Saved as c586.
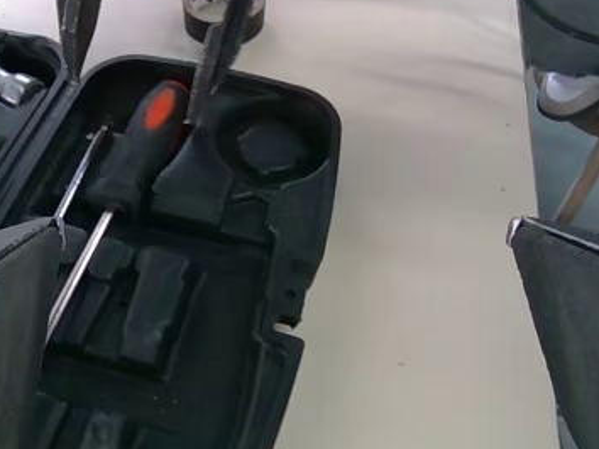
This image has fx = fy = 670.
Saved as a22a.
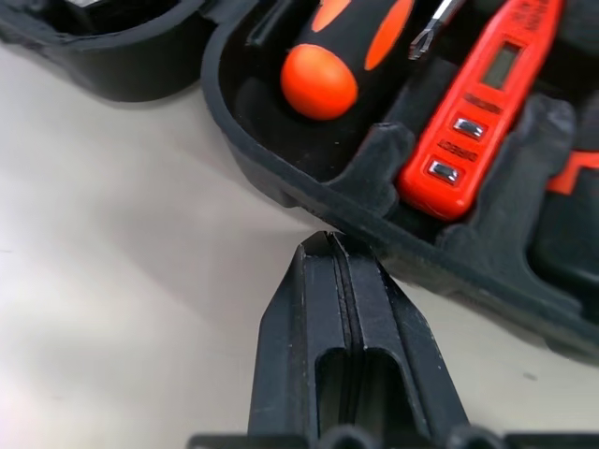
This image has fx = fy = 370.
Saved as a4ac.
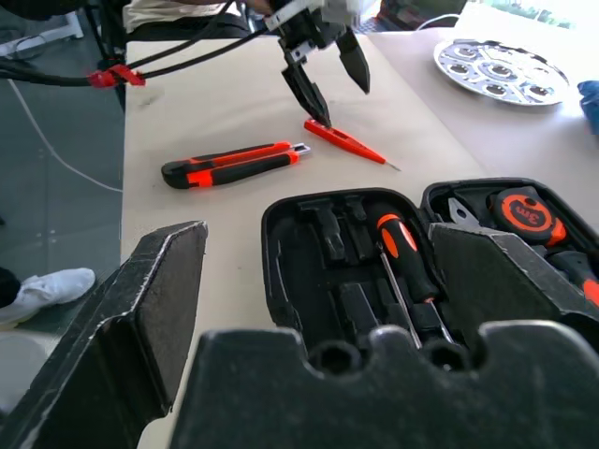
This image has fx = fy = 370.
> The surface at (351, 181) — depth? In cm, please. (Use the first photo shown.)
32.8
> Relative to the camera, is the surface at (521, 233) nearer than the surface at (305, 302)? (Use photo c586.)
Yes.
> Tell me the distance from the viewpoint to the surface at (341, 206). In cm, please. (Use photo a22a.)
7.5
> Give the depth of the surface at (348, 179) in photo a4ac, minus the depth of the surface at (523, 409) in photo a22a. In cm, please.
28.2
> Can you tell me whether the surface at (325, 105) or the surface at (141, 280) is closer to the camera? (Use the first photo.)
surface at (141, 280)
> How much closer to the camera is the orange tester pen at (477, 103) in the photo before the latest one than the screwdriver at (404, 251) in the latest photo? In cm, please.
19.9
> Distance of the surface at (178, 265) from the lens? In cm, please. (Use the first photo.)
27.6
